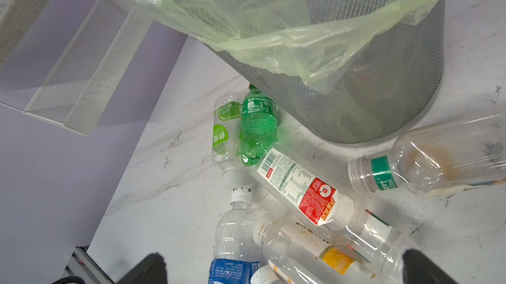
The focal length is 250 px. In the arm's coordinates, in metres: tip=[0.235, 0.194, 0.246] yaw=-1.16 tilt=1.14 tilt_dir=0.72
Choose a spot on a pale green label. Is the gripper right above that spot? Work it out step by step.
Pale green label: at (379, 163)
Spot straight below the gripper: (404, 281)
Offset right in the picture: about 0.012 m (measured in the arm's xy plane; from this camera angle, the point appears left of the landing spot)
Offset up in the picture: about 0.104 m
Picture right, in the arm's axes = (cos(yaw), sin(yaw)) = (cos(-1.16), sin(-1.16)) = (0.399, -0.917)
Picture up, in the arm's axes = (-sin(yaw), cos(yaw)) = (0.917, 0.399)
Move = offset right * picture right + offset up * picture up = 0.012 * (0.399, -0.917) + 0.104 * (0.917, 0.399) = (0.100, 0.030) m
Target = tip + move = (0.235, 0.194) + (0.100, 0.030) = (0.335, 0.224) m
Distance to move = sqrt(0.100^2 + 0.030^2) = 0.104 m
Lined up (within 0.02 m)? 0.104 >= 0.02, so no
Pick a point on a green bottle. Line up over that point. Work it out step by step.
Green bottle: at (259, 120)
Spot straight below the gripper: (404, 281)
Offset right in the picture: about -0.149 m
Offset up in the picture: about 0.209 m
Picture right, in the arm's axes = (cos(yaw), sin(yaw)) = (cos(-1.16), sin(-1.16)) = (0.399, -0.917)
Picture up, in the arm's axes = (-sin(yaw), cos(yaw)) = (0.917, 0.399)
Move = offset right * picture right + offset up * picture up = -0.149 * (0.399, -0.917) + 0.209 * (0.917, 0.399) = (0.132, 0.220) m
Target = tip + move = (0.235, 0.194) + (0.132, 0.220) = (0.367, 0.414) m
Distance to move = sqrt(0.132^2 + 0.220^2) = 0.257 m
Lined up to begin with (within 0.02 m)? 0.257 >= 0.02, so no
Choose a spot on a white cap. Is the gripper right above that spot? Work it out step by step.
White cap: at (263, 277)
Spot straight below the gripper: (404, 281)
Offset right in the picture: about -0.147 m
Offset up in the picture: about 0.007 m
Picture right, in the arm's axes = (cos(yaw), sin(yaw)) = (cos(-1.16), sin(-1.16)) = (0.399, -0.917)
Picture up, in the arm's axes = (-sin(yaw), cos(yaw)) = (0.917, 0.399)
Move = offset right * picture right + offset up * picture up = -0.147 * (0.399, -0.917) + 0.007 * (0.917, 0.399) = (-0.052, 0.138) m
Target = tip + move = (0.235, 0.194) + (-0.052, 0.138) = (0.183, 0.332) m
Distance to move = sqrt((-0.052)^2 + 0.138^2) = 0.147 m
Lined up (within 0.02 m)? 0.147 >= 0.02, so no
